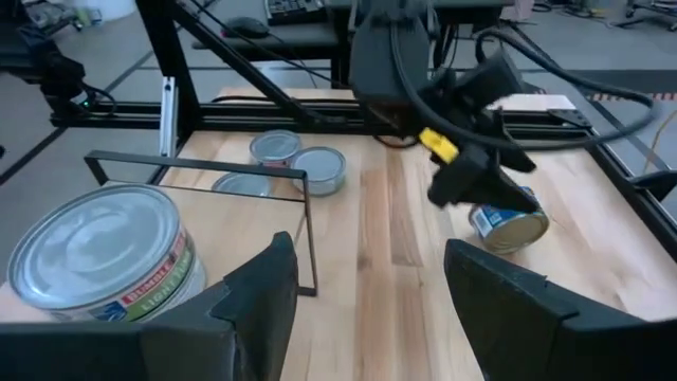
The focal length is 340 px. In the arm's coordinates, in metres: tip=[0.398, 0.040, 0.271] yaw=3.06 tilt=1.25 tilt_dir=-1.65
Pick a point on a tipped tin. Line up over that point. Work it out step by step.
Tipped tin: pixel (509, 227)
Going straight down, the gripper lands: below the picture
Gap right in the picture ~ 0.181 m
Gap up in the picture ~ 0.214 m
Picture right, in the arm's axes = (cos(yaw), sin(yaw)) = (cos(3.06), sin(3.06)) = (-0.997, 0.082)
Picture up, in the arm's axes = (-sin(yaw), cos(yaw)) = (-0.082, -0.997)
Move = gap right * picture right + gap up * picture up = 0.181 * (-0.997, 0.082) + 0.214 * (-0.082, -0.997) = (-0.198, -0.199) m
New position = tip + move = (0.398, 0.040) + (-0.198, -0.199) = (0.200, -0.159) m
Length of the move = sqrt((-0.198)**2 + (-0.199)**2) = 0.281 m
Lined up before moving (within 0.02 m)? 0.281 >= 0.02, so no
